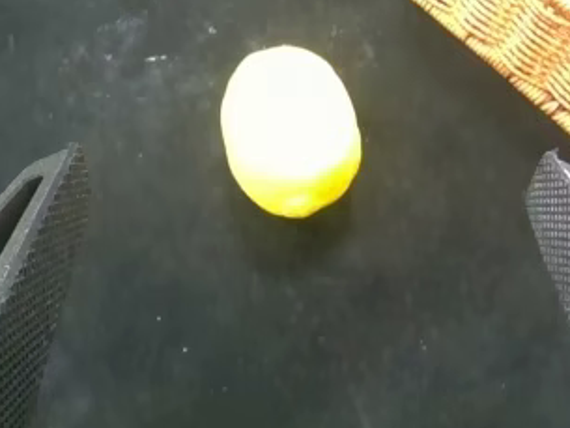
| which farther pixel (x=346, y=86) vs pixel (x=53, y=387) | Pixel (x=346, y=86). |
| dist pixel (x=247, y=12) to pixel (x=305, y=230) | 5 inches. |
| camera-to-pixel (x=247, y=12) distance | 14 inches. |
| estimated depth of pixel (x=492, y=314) | 11 inches. |
| distance from camera to pixel (x=305, y=230) | 12 inches. |
| distance from camera to pixel (x=335, y=101) | 11 inches. |
